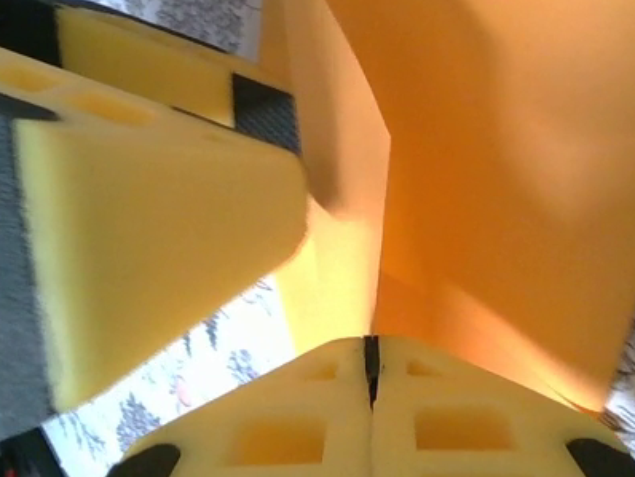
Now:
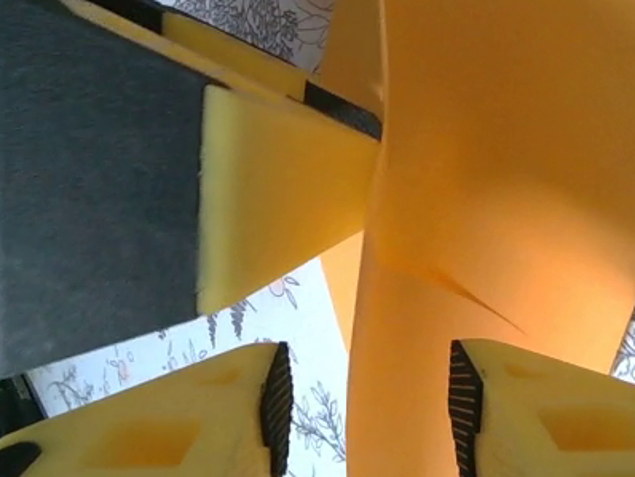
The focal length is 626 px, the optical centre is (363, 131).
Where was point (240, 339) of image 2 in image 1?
[216, 349]
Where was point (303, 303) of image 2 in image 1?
[279, 311]
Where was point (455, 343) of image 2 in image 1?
on the gripper
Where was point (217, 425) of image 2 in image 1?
on the gripper
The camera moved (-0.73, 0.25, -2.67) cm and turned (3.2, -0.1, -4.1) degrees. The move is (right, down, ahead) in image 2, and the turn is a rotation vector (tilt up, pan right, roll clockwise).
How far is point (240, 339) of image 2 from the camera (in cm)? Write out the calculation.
In image 1: (216, 349)
Lens distortion: small
Without the rotation = (216, 349) rotated by (-3.2, 0.1, 4.1) degrees = (197, 378)
Disparity in x = 197 - 240 = -43 px
Pixels from centre = 197 - 363 = -166 px
Depth = (focal length * move right - pixels from centre * move ahead) / disparity = (626 * (-0.73) - (-166) * (-2.67)) / (-43) = (-456.98 - 443.22) / (-43) = -900.2 / (-43) = 20.9 cm
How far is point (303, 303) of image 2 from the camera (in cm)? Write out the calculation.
In image 1: (279, 311)
Lens distortion: small
Without the rotation = (279, 311) rotated by (-3.2, 0.1, 4.1) degrees = (265, 343)
Disparity in y = 343 - 303 = 40 px
Pixels from centre = 343 - 131 = 212 px
Depth = (focal length * move down - pixels from centre * move ahead) / disparity = (626 * 0.25 - 212 * (-2.67)) / 40 = (156.5 - (-566.04)) / 40 = 722.54 / 40 = 18.1 cm
